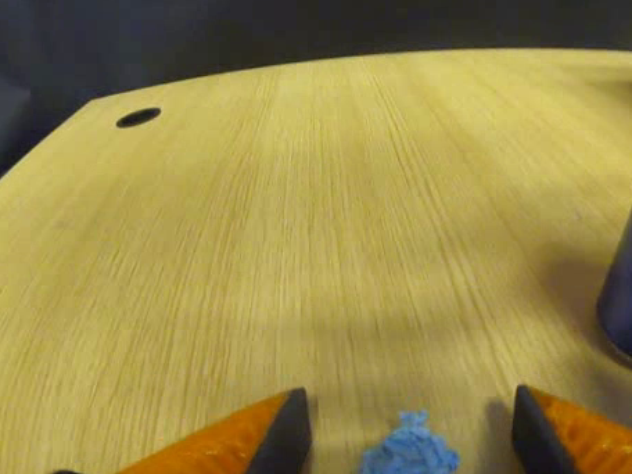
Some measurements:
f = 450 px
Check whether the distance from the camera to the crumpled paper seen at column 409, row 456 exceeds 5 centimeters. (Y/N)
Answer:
Y.
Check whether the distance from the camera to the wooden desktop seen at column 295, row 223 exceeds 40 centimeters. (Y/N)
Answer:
N.
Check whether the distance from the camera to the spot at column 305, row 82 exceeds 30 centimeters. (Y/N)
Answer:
Y.
